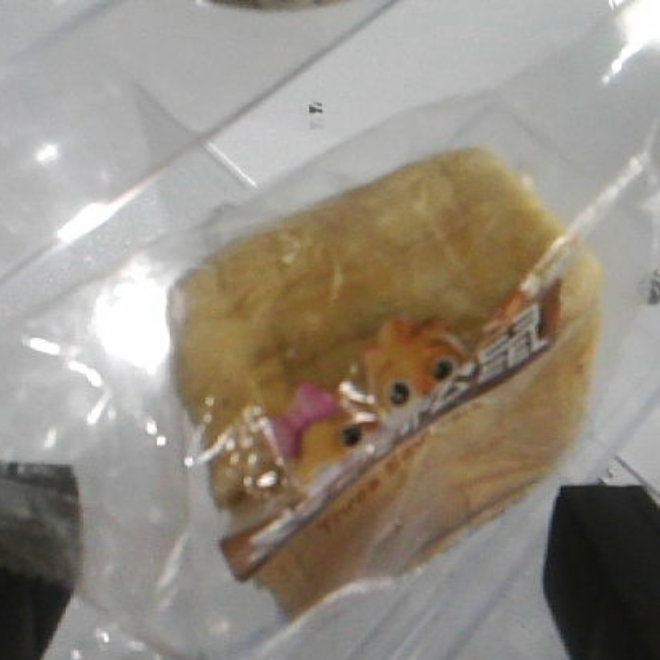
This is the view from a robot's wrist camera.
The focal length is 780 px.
How wide is the bread located at [321, 332] where the fingers would close on it?

Just about 8.8 cm.

Tell me the distance between the camera and the bread located at [321, 332].

It's roughly 15.2 cm from the lens.

